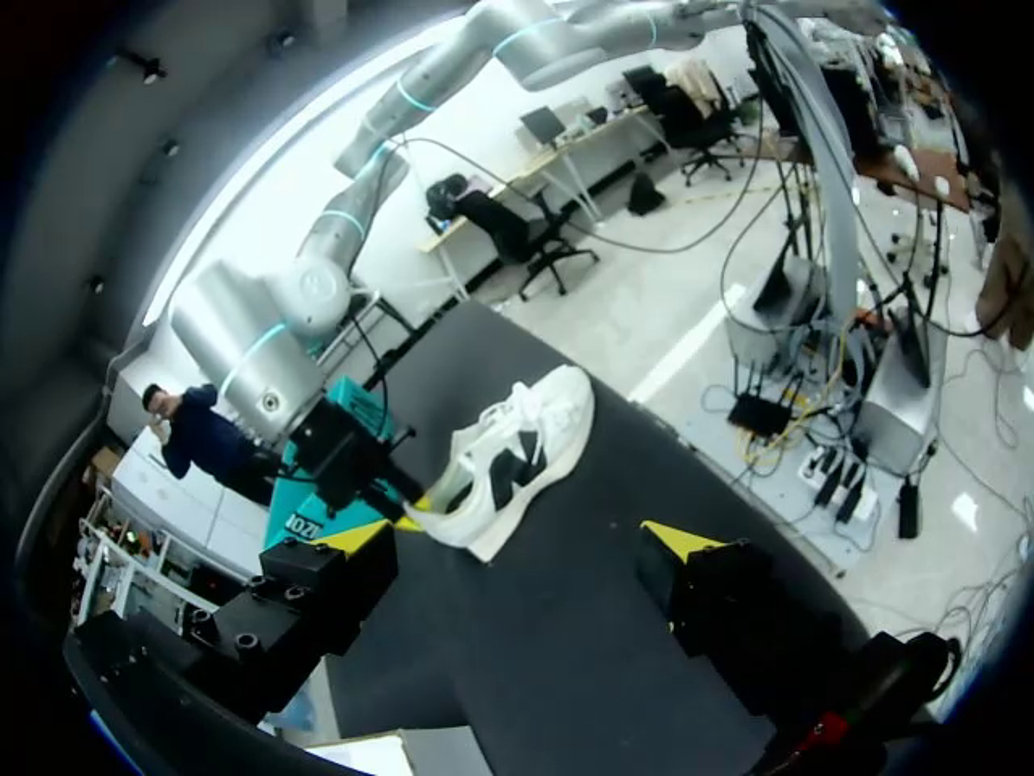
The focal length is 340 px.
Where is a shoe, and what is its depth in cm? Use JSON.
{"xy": [525, 443], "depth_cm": 42.3}
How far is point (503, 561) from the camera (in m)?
0.392
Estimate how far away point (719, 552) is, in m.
0.070
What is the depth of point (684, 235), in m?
1.934
